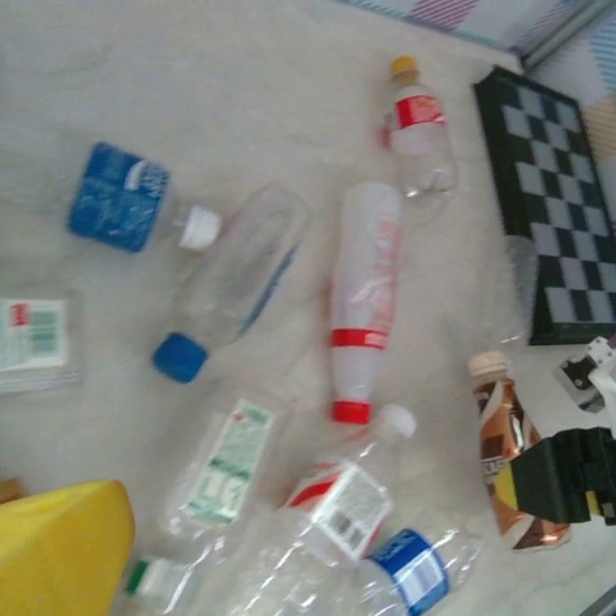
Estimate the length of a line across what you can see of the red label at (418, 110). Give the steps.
True span ≈ 4.5 cm
Edge pixels: (398, 113), (441, 108)
Apparent span = √((441 − 398)² + (113 − 108)²) = 43 px
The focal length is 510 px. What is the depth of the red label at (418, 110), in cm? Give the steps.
Distance from the camera = focal length × true span ÷ apparent span = 510 × 4.5 ÷ 43 = 53.4 cm
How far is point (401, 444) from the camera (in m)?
0.453
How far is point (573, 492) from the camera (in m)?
0.360
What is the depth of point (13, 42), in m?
0.363
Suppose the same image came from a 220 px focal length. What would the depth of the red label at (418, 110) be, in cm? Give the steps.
Distance from the camera = focal length × true span ÷ apparent span = 220 × 4.5 ÷ 43 = 23.0 cm
